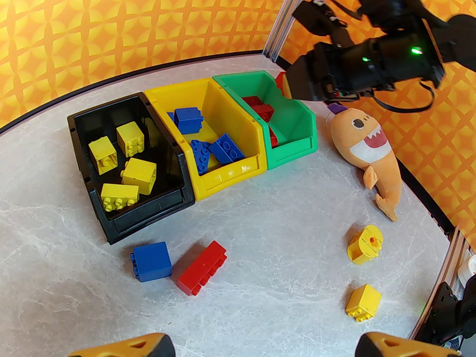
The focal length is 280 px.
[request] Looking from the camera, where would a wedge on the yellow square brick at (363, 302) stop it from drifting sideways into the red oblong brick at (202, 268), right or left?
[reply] left
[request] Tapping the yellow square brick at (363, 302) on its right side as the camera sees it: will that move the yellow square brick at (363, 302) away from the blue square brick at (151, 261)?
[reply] no
